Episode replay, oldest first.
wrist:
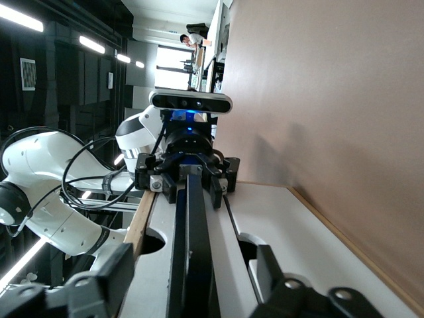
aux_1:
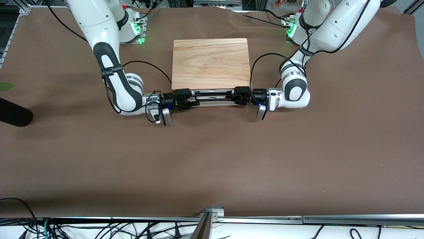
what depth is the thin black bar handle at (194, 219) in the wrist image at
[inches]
6.7
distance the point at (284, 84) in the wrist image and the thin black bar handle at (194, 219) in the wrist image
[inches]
14.6
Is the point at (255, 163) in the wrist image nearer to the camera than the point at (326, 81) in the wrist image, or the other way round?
point at (326, 81) in the wrist image
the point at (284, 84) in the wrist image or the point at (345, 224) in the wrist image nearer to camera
point at (345, 224) in the wrist image
